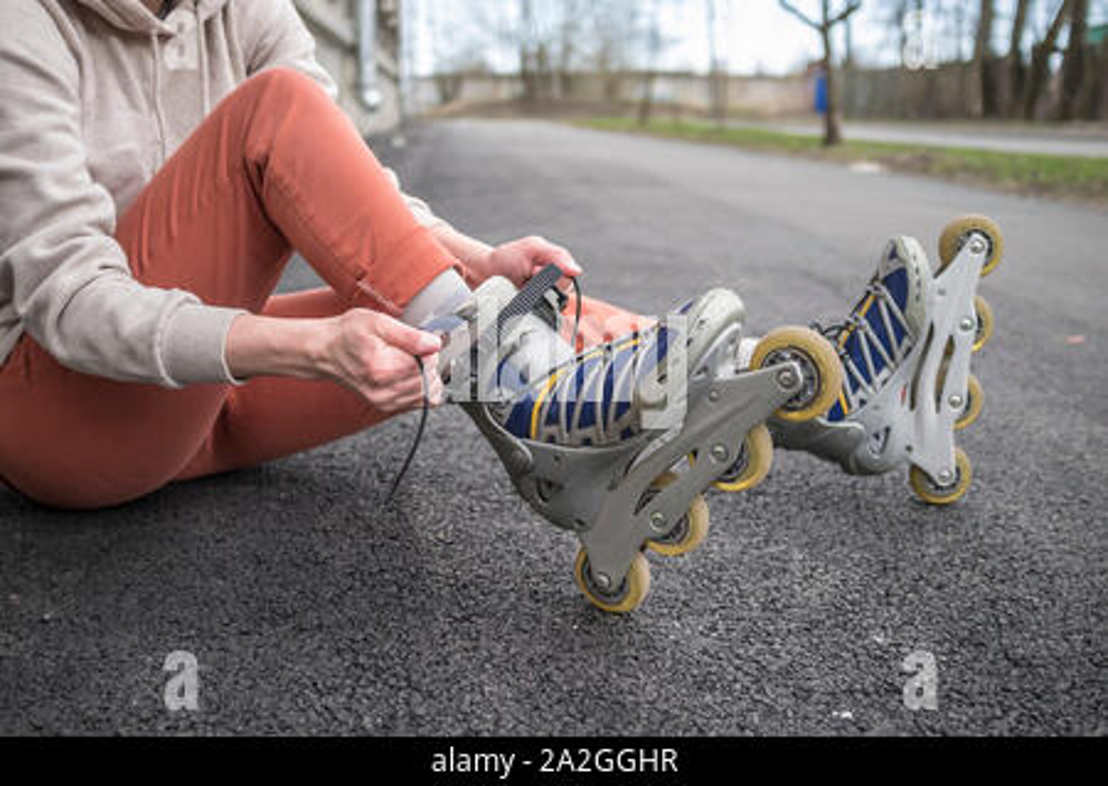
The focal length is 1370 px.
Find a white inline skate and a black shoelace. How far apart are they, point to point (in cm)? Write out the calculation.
White inline skate: at (629, 422), depth ≈ 108.3 cm
Black shoelace: at (427, 402), depth ≈ 105.2 cm
Difference across the image ≈ 15.8 cm
Depth difference = 108.3 - 105.2 = 3.1 cm
Straight-line distance = sqrt(difference across the image^2 + depth difference^2) = sqrt(15.8^2 + 3.1^2) = 16.1 cm
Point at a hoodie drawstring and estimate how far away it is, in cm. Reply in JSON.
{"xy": [158, 94], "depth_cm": 127.5}
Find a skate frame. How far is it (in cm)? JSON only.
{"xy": [638, 466], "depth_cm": 111.3}
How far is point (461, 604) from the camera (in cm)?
119.3
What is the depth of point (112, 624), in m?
1.15
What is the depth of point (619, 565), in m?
1.13
